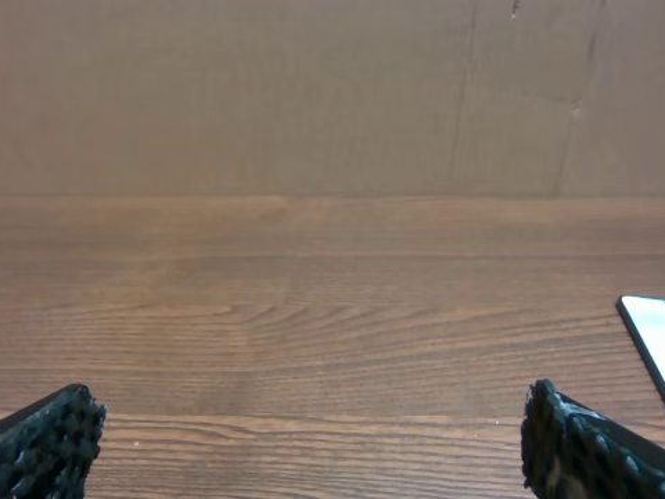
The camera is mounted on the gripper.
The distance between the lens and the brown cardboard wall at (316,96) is 56.4 centimeters.
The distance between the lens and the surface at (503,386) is 32.4 centimeters.
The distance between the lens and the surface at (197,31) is 52.6 centimeters.
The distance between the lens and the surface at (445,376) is 33.1 centimeters.
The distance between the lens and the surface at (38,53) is 53.7 centimeters.
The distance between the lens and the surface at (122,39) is 53.0 centimeters.
